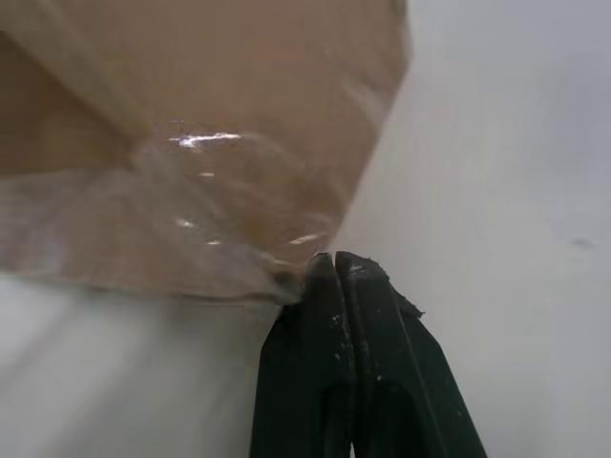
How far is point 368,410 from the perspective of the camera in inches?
2.36

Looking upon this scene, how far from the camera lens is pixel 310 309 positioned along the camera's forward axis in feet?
0.23

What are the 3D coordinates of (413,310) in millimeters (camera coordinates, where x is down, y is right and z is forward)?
(16, 21, 72)

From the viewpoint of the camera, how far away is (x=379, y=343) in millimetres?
63

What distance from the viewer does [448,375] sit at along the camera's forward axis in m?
0.06

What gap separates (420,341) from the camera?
0.07 meters

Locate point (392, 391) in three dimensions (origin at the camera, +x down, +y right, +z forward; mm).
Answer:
(25, 14, 58)

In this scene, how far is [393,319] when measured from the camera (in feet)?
0.22

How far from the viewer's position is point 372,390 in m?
0.06

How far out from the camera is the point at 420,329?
68 millimetres

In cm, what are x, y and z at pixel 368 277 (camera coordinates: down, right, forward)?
(1.0, 1.3, 7.7)

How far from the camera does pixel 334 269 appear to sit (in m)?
0.08
